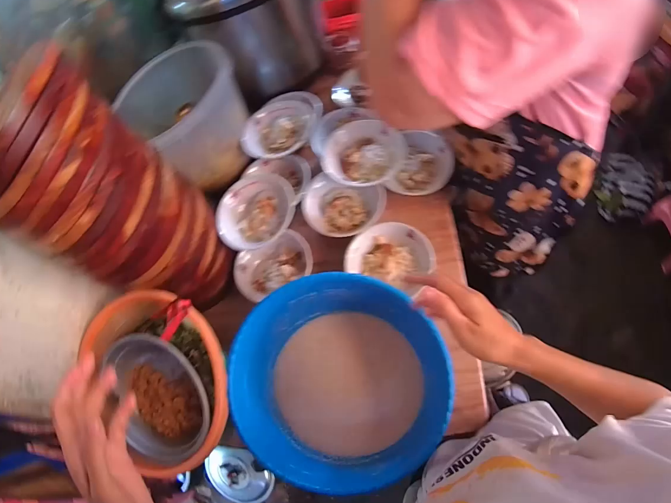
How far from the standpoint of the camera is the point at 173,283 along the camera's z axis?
62.5 centimetres

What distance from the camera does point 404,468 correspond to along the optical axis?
0.455 metres

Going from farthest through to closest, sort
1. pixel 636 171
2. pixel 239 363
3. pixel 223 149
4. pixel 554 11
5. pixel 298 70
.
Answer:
1. pixel 636 171
2. pixel 298 70
3. pixel 223 149
4. pixel 239 363
5. pixel 554 11

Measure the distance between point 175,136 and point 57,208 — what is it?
312 millimetres

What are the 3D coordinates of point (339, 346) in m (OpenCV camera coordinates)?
(0.006, 0.180, 0.677)

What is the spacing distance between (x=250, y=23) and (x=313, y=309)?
66.7 centimetres

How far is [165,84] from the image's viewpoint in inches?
29.70

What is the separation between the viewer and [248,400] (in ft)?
1.883

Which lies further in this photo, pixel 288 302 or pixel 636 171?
pixel 636 171

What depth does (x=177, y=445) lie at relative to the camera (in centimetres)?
49.4

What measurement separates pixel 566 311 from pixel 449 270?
3.428ft

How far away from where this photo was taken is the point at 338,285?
0.585 m

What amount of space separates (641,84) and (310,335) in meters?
1.672

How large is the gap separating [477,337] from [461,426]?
0.303m

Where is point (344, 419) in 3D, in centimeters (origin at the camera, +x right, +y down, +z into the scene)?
(0.9, 28.7, 57.4)

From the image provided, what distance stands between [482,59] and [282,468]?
0.603m

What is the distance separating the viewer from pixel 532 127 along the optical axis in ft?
1.464

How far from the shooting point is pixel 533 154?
496 millimetres

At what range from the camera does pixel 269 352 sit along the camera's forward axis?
647 mm

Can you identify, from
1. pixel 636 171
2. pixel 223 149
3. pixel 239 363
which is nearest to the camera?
pixel 239 363

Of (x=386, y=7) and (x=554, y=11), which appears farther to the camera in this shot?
(x=386, y=7)

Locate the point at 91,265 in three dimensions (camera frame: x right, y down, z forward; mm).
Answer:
(-375, 32, 465)
